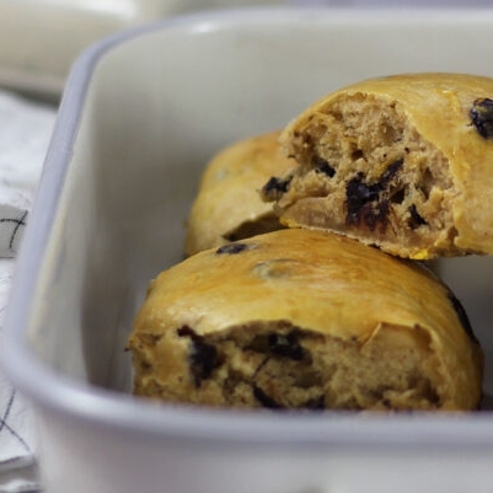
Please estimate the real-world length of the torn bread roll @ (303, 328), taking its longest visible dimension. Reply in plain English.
A ruler laid along the torn bread roll @ (303, 328) would read about 89 mm.
